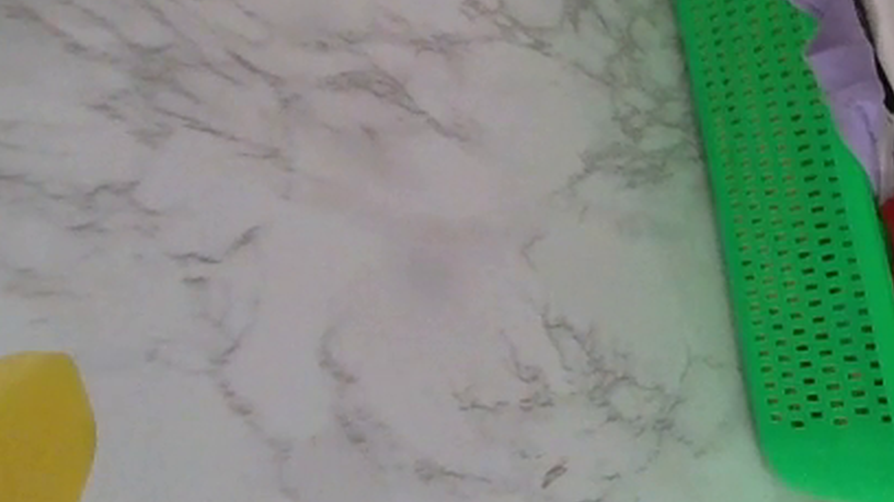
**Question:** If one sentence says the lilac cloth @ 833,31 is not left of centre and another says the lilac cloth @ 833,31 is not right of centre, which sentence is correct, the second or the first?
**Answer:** the first

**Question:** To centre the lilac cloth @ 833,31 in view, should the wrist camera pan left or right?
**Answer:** right

